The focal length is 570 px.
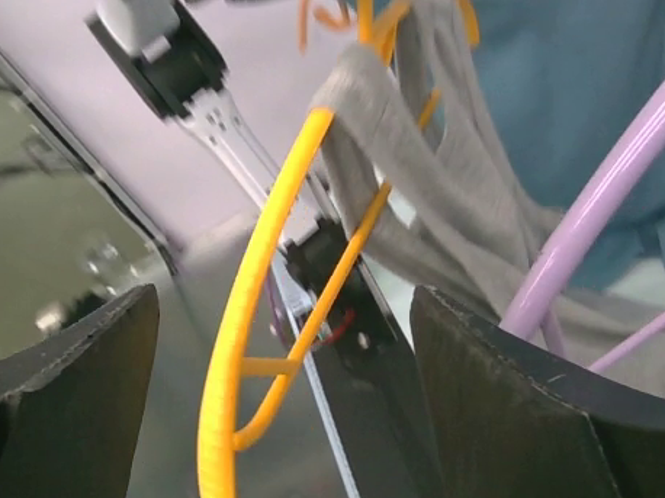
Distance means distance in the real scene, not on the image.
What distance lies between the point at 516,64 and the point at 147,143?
0.622 metres

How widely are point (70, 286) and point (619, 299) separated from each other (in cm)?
88.5

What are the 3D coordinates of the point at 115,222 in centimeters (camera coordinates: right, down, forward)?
(-37.6, -4.5, 95.7)

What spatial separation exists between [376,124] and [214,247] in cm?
78.6

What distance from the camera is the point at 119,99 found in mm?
822

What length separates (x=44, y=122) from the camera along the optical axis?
31.19 inches

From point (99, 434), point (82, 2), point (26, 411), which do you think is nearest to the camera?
point (26, 411)

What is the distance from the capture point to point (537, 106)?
45.5 centimetres

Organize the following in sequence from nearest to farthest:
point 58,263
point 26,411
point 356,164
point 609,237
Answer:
point 26,411
point 356,164
point 609,237
point 58,263

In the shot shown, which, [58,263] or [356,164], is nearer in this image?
[356,164]

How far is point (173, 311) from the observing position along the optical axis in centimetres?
92.0

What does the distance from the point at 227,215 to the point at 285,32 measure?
0.332m

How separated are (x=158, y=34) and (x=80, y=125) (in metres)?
0.351

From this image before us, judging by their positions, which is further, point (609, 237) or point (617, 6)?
point (609, 237)

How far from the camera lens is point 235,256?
945mm

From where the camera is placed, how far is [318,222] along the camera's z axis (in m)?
0.677

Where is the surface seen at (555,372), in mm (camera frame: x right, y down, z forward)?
(34, 19, 91)

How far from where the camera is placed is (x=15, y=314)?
1037 mm

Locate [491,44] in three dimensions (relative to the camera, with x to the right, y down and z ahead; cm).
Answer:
(11.5, -14.9, 41.7)

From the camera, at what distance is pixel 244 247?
95.0cm

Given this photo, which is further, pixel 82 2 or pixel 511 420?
pixel 82 2

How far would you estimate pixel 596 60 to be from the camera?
452mm

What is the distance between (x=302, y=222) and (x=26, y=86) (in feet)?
1.477
